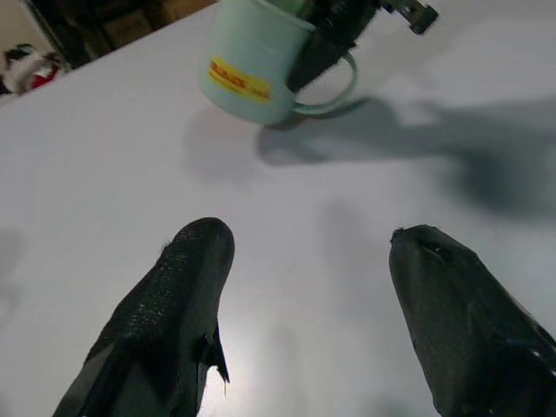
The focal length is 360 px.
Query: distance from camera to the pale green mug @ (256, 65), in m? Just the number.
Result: 0.229
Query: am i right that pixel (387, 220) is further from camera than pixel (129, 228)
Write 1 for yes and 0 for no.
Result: 0
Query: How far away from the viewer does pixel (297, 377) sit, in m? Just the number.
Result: 0.172
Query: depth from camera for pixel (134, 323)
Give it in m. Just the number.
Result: 0.061
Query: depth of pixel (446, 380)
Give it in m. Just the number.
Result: 0.073
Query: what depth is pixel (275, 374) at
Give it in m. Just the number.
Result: 0.175
